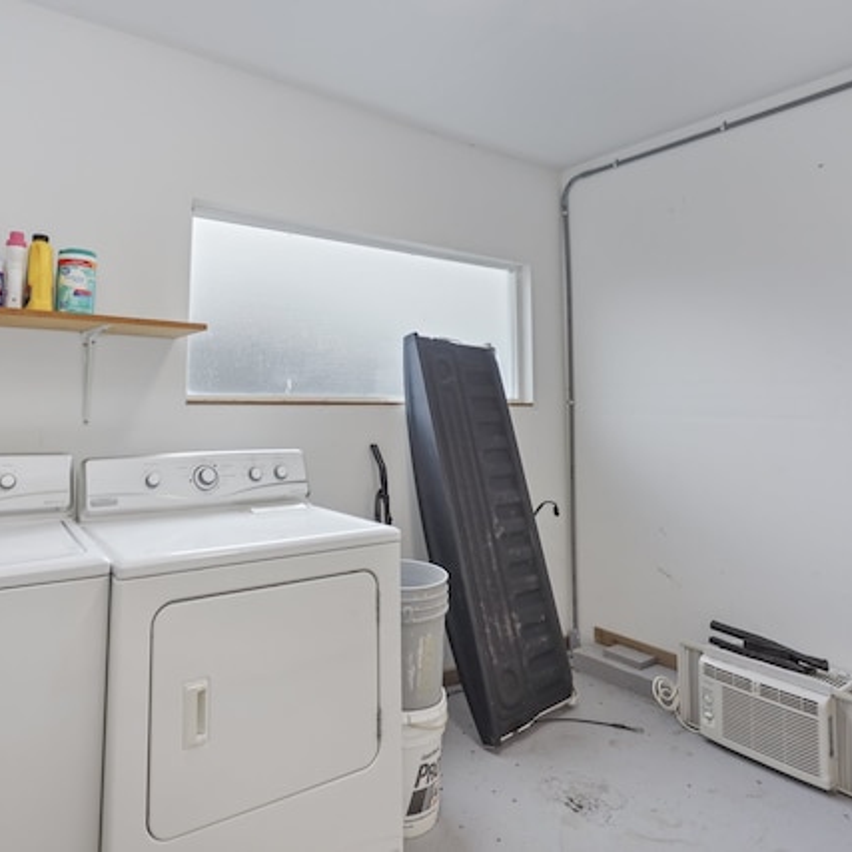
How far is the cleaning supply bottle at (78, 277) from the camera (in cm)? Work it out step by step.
Edges: (77, 248), (74, 314)
Physical size ≈ 19.5 cm
Size in the image = √((77 − 74)² + (314 − 248)²) = 66 px
Focal length ≈ 590 px
Depth = focal length × physical size ÷ size in the image = 590 × 19.5 ÷ 66 = 174.3 cm
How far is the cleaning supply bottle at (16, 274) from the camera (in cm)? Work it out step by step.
Edges: (16, 230), (14, 308)
Physical size ≈ 22.4 cm
Size in the image = √((16 − 14)² + (308 − 230)²) = 78 px
Depth = focal length × physical size ÷ size in the image = 590 × 22.4 ÷ 78 = 169.4 cm
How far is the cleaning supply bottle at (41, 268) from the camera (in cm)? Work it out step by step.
Edges: (41, 234), (39, 311)
Physical size ≈ 22.7 cm
Size in the image = √((41 − 39)² + (311 − 234)²) = 77 px
Depth = focal length × physical size ÷ size in the image = 590 × 22.7 ÷ 77 = 173.9 cm
